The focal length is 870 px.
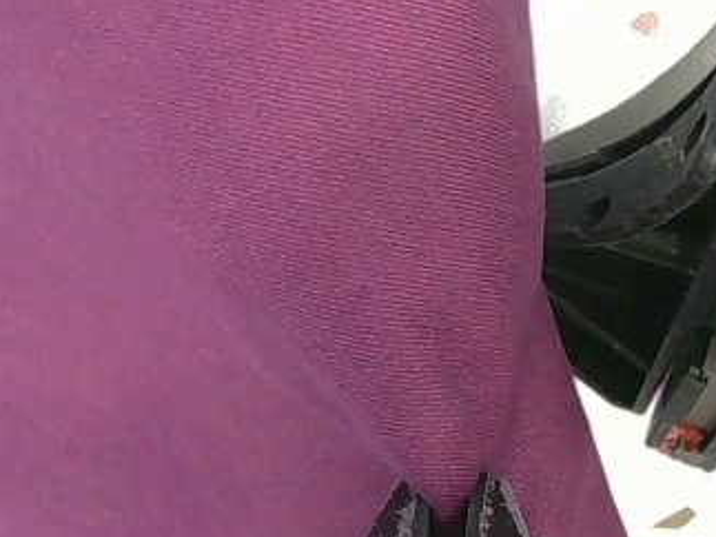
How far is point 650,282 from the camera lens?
0.594 feet

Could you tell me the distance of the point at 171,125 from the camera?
0.463 feet

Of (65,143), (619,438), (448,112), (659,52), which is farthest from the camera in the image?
(619,438)

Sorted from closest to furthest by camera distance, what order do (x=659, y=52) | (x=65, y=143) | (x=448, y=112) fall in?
1. (x=448, y=112)
2. (x=65, y=143)
3. (x=659, y=52)

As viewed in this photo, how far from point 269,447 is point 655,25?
20.2 centimetres

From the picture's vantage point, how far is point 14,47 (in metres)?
0.153

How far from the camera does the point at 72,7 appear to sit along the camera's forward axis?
0.146m

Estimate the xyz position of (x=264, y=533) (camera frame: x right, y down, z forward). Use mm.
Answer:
(-17, 50, 166)

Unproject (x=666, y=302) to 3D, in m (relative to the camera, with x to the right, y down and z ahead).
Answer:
(0.068, 0.007, 0.183)

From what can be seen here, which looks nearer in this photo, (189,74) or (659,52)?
(189,74)

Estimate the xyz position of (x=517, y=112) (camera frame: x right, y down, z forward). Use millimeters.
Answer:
(23, -23, 126)

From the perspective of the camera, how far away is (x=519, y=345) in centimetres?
13.3

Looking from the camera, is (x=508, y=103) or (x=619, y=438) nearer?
(x=508, y=103)

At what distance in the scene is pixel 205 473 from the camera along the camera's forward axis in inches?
6.62

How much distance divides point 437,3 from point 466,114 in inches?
0.60

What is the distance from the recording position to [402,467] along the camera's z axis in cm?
13.3

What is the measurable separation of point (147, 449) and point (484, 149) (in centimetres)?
9.1

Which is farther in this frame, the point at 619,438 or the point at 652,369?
the point at 619,438

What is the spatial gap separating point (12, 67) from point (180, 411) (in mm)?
64

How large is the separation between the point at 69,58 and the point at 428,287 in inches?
2.71

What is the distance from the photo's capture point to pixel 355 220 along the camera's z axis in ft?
0.423

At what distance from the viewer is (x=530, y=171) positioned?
0.129 meters

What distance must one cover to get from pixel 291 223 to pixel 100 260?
43 millimetres
